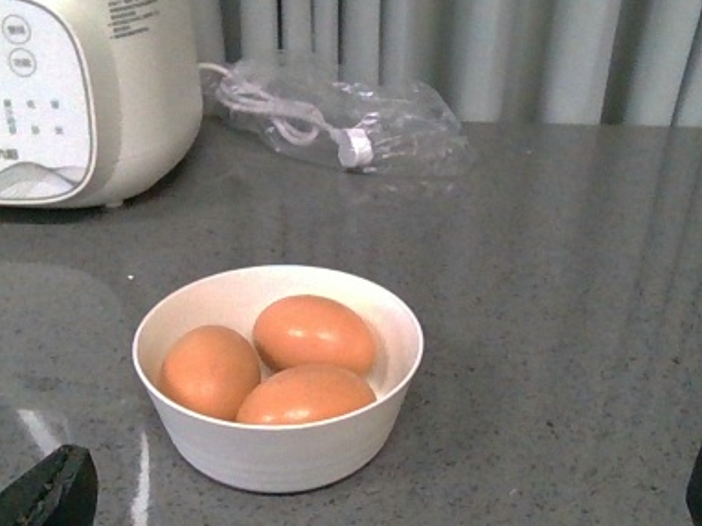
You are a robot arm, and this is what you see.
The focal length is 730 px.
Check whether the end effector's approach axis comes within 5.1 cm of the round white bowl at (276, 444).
nope

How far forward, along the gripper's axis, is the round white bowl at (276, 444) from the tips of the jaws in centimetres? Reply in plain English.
12.5 cm more.

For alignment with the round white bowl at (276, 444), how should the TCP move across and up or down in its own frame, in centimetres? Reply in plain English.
It's 2.4 cm to the left and 10.6 cm down.

